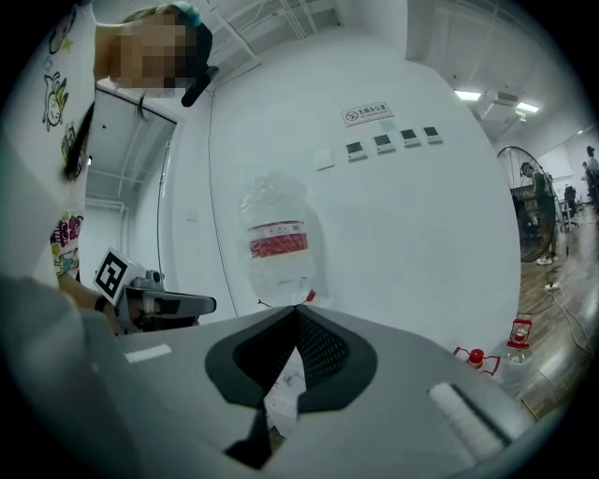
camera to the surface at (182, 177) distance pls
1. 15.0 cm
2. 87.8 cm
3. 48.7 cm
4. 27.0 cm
2
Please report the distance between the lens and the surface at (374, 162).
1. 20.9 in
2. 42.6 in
1
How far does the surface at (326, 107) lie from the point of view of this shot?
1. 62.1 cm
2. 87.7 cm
1
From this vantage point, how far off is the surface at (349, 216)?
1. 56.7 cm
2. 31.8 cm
1
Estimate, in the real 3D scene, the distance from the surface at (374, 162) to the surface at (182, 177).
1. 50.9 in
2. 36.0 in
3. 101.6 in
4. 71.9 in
1
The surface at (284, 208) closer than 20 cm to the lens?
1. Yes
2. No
2
